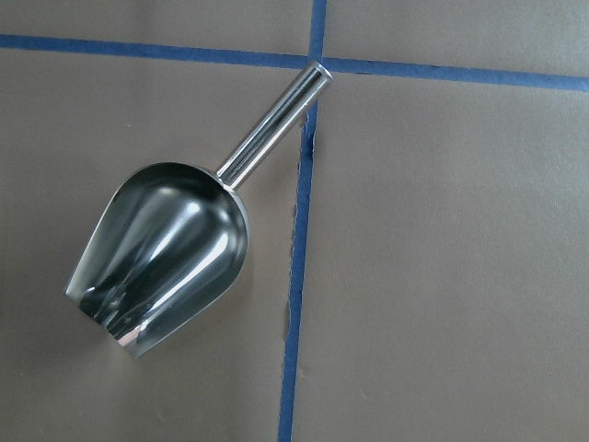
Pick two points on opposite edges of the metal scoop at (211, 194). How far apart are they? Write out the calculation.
Real size ≈ 23.3 cm
Endpoints: (99, 322), (323, 68)
Size in pixels = √((323 - 99)² + (322 - 68)²) = 339 px
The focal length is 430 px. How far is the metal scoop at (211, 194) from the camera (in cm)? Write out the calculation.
Depth = focal length · real size / size in pixels = 430 · 23.3 / 339 = 29.6 cm
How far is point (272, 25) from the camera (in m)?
0.316
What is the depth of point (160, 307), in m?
0.295
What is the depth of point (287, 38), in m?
0.316
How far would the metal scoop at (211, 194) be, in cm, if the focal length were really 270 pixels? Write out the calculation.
Depth = focal length · real size / size in pixels = 270 · 23.3 / 339 = 18.6 cm
